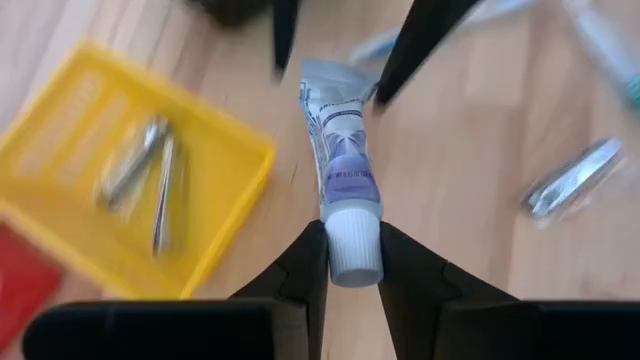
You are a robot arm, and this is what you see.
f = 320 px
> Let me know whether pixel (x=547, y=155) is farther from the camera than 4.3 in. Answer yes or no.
yes
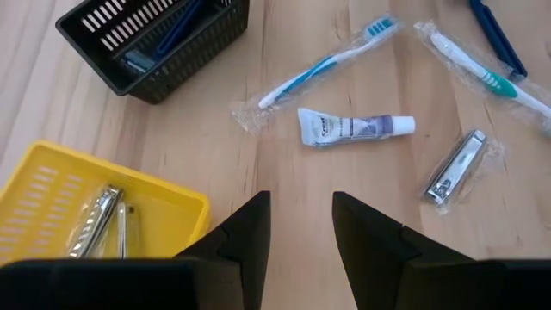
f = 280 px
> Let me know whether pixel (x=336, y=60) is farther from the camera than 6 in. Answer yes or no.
yes
